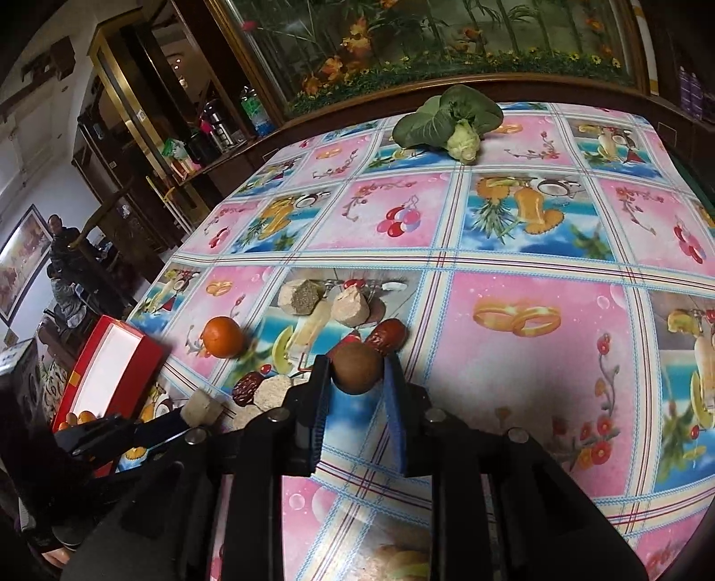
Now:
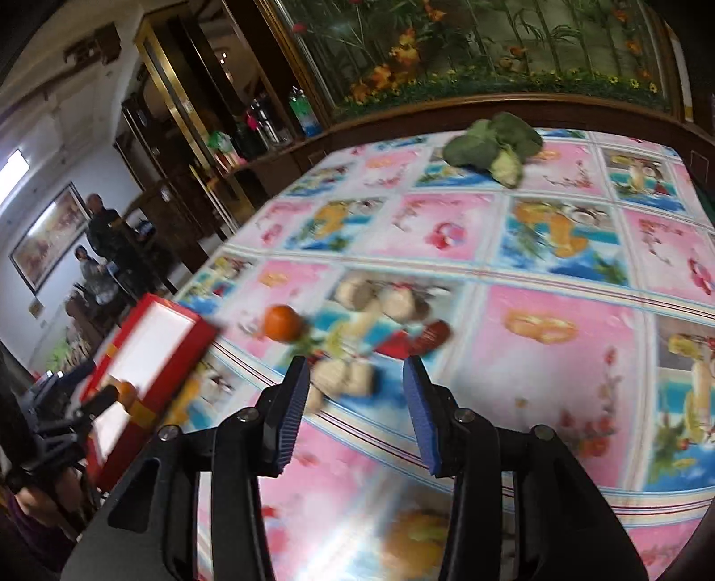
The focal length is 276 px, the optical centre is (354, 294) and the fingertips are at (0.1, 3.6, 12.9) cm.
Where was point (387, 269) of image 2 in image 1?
[336, 265]
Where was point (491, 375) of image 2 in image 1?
[463, 381]
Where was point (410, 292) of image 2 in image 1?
[361, 290]
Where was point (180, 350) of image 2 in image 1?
[130, 374]
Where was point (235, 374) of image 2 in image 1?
[184, 396]
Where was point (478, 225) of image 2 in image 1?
[436, 206]
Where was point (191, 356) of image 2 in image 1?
[143, 380]
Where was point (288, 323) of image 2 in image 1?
[228, 337]
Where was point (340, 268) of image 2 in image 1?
[286, 269]
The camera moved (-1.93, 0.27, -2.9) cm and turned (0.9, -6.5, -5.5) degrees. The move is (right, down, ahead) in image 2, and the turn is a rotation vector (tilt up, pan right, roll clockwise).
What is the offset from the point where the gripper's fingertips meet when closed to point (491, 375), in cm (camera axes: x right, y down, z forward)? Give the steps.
Same point in image 1: (463, 381)
Lens distortion: too large to triangulate
Depth ≈ 15.2 cm
Right of the camera ≈ 8.6 cm
Down from the camera ≈ 5.0 cm
Offset = (right, down, depth) − fingertips = (8.6, 5.0, 15.2) − (0.1, 3.6, 12.9) = (8.5, 1.4, 2.3) cm
Would closing now pinch that exact spot? no
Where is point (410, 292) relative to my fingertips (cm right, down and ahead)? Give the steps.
Same point in image 1: (361, 290)
Lens distortion: too large to triangulate
Depth ≈ 20.7 cm
Right of the camera = (x − centre x) × depth ÷ focal length = (410 − 354) × 20.7 ÷ 276 = 4.2 cm
Down from the camera = (y − centre y) × depth ÷ focal length = (292 − 294) × 20.7 ÷ 276 = -0.1 cm
Offset = (right, down, depth) − fingertips = (4.2, -0.1, 20.7) − (0.1, 3.6, 12.9) = (4.1, -3.7, 7.8) cm
Would closing now pinch that exact spot? no
